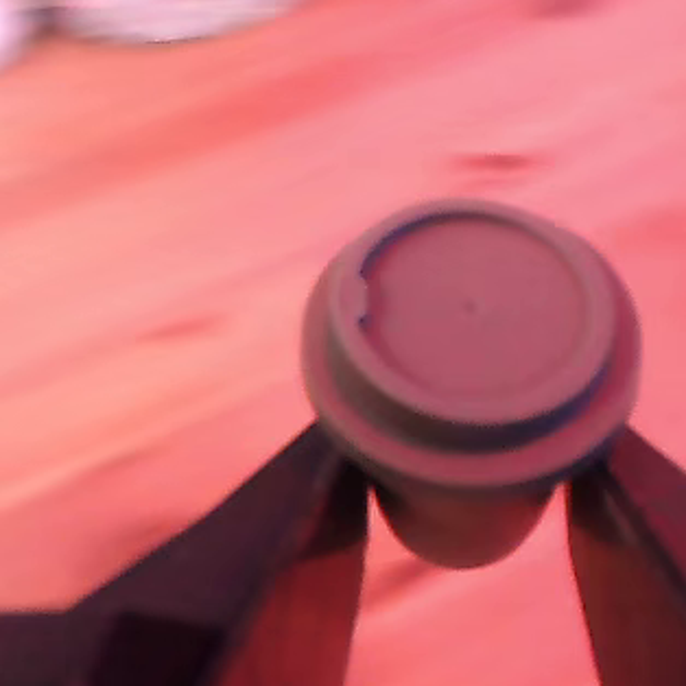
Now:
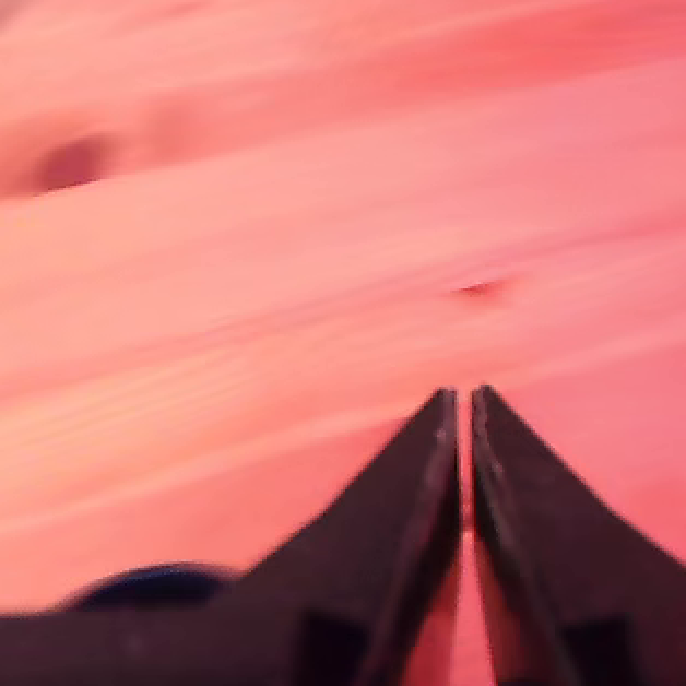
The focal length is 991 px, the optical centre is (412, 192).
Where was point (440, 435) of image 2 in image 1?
on the gripper
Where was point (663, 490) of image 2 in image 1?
hidden
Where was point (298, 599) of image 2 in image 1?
on the gripper
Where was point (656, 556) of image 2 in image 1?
on the gripper
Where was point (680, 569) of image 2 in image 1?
on the gripper
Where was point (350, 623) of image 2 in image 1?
on the gripper
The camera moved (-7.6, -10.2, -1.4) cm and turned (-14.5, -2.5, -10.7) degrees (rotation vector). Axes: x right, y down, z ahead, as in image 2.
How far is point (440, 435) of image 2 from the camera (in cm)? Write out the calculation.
Match in image 1: it moves with the camera, so can't triangulate
Depth ≈ 11.4 cm
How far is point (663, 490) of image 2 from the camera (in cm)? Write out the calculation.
Match in image 1: hidden, so can't triangulate
Depth ≈ 34.6 cm
